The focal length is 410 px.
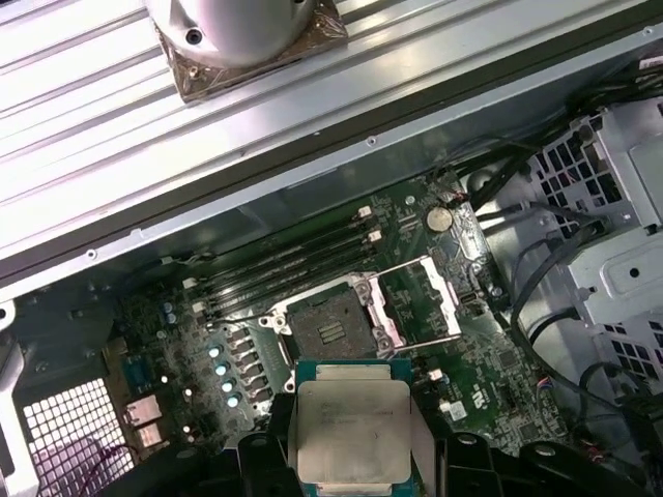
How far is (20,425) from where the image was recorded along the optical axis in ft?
0.650

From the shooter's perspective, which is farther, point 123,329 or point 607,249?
point 123,329

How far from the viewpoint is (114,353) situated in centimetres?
30.7

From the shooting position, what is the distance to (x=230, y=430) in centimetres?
32.4

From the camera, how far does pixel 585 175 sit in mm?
281

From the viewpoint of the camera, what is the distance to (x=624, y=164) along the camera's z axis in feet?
0.830

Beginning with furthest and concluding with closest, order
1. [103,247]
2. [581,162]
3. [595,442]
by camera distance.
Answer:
[595,442] → [581,162] → [103,247]

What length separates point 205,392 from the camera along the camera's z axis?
326 millimetres

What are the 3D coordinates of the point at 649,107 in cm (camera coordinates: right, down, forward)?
(20.0, -9.1, 25.4)

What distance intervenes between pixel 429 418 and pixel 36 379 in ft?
0.712

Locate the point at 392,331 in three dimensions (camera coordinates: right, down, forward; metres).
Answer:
(0.048, 0.060, 0.314)

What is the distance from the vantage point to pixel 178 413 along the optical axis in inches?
12.80

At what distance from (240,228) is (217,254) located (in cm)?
5.1

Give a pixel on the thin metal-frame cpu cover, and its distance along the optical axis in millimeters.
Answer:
[379,312], 316 millimeters

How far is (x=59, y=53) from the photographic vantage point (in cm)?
37.4

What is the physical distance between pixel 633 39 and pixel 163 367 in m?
0.361

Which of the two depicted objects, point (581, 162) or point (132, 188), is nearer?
point (581, 162)

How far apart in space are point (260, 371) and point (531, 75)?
0.873ft
